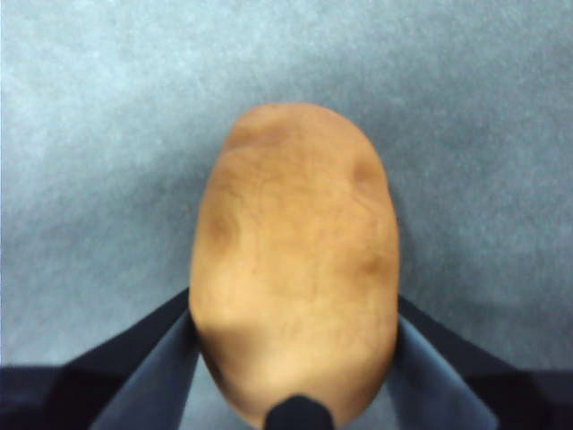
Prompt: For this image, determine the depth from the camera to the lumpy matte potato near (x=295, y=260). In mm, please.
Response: I'd say 85 millimetres.

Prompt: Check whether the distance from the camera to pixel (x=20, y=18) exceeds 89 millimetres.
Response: yes

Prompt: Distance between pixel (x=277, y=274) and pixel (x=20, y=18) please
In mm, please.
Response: Somewhere around 192 millimetres.

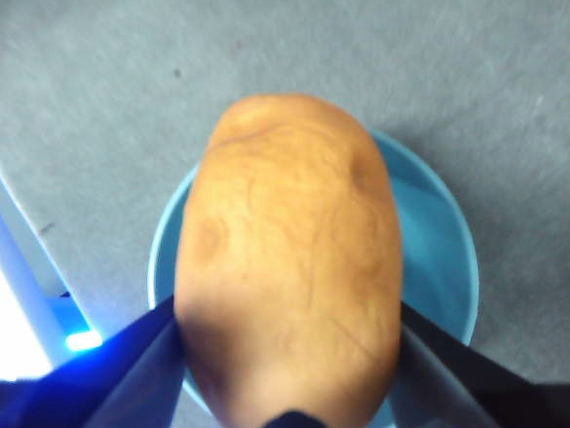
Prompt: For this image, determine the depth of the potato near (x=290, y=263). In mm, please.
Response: I'd say 84 millimetres.

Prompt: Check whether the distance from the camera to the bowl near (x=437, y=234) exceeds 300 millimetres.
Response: no

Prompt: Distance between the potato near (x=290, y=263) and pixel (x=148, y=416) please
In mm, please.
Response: Somewhere around 44 millimetres.

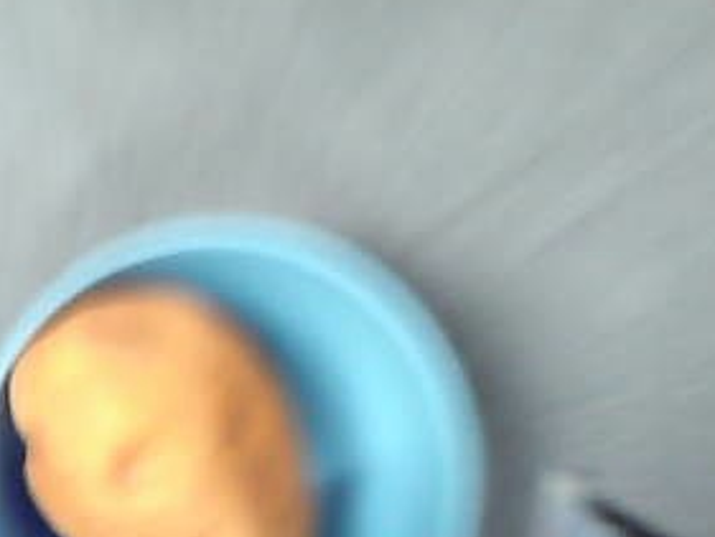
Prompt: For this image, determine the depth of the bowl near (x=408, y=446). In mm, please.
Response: I'd say 296 millimetres.

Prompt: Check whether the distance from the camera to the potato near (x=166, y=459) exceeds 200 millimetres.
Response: yes

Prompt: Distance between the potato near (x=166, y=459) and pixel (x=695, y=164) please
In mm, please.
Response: Somewhere around 179 millimetres.

